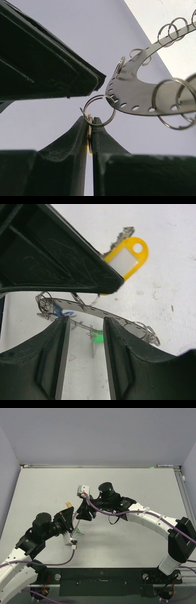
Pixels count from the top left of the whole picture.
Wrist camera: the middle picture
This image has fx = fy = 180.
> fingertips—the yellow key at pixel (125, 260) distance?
5.7 centimeters
